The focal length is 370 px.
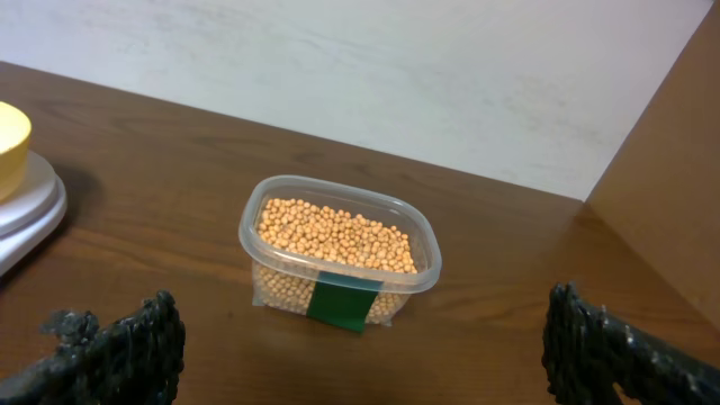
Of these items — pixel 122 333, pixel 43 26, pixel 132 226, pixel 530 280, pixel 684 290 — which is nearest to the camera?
pixel 122 333

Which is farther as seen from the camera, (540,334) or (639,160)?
(639,160)

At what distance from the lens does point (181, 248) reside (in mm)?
329

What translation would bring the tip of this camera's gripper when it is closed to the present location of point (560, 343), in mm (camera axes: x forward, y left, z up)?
(-10, -48, 2)

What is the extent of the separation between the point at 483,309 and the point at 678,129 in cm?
50.0

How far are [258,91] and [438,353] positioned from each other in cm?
45.5

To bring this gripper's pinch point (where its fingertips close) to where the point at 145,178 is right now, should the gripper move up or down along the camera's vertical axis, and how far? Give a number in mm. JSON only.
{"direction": "up", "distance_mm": 60}

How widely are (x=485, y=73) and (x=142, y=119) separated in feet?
1.715

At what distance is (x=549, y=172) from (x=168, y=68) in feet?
2.233

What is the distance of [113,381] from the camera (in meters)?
0.072

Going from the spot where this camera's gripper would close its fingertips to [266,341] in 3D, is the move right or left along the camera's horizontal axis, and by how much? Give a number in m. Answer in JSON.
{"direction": "left", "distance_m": 0.067}

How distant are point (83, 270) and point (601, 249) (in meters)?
0.663

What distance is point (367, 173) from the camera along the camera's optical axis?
0.550 meters

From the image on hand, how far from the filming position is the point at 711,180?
52.1cm

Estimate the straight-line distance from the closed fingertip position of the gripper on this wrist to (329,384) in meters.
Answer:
0.188

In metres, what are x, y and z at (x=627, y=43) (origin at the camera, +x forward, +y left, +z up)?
(0.579, -0.433, 0.252)

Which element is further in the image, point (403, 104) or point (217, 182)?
point (403, 104)

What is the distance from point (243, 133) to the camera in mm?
557

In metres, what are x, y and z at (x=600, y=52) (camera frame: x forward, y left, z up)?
(0.582, -0.392, 0.239)

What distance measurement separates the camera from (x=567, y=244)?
1.806ft

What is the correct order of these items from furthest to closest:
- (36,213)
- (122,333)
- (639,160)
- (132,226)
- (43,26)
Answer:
(639,160), (43,26), (132,226), (36,213), (122,333)

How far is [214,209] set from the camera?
1.269 ft

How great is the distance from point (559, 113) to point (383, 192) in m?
0.365

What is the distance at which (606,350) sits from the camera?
2.73 inches

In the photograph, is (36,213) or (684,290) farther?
(684,290)

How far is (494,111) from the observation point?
61.8 cm

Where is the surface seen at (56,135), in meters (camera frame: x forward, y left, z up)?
(0.433, 0.359, 0.078)
